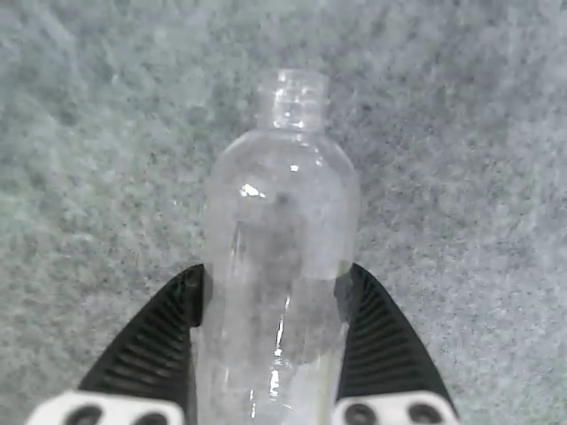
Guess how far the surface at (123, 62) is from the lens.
11.9 centimetres.
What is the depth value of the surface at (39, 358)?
I'd estimate 14.2 centimetres.
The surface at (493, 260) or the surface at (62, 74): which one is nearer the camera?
The surface at (62, 74) is closer to the camera.
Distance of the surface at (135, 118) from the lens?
Close to 12.4 centimetres.
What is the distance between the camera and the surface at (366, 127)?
It's roughly 13.5 centimetres from the lens.
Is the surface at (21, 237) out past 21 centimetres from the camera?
no
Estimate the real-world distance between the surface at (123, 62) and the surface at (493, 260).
Looks like 14.9 centimetres.
